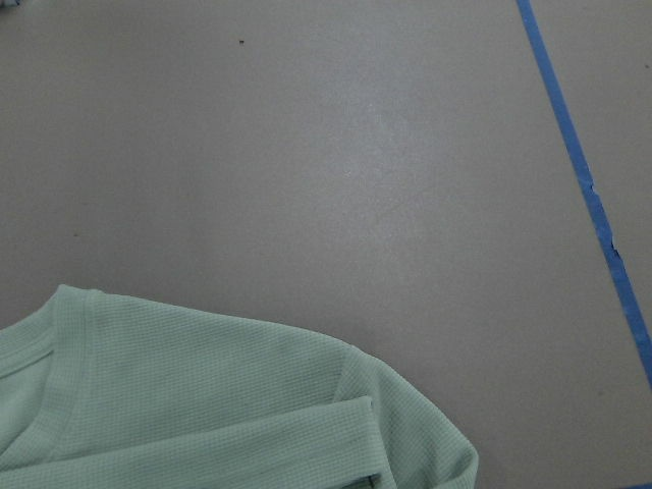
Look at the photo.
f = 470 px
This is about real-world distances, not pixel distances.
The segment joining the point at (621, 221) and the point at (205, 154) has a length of 0.272 meters.
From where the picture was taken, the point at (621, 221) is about 0.300 meters away.
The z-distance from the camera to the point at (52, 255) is 0.283 meters.
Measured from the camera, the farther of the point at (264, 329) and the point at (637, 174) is the point at (637, 174).
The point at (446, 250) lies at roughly 0.290 meters from the camera.
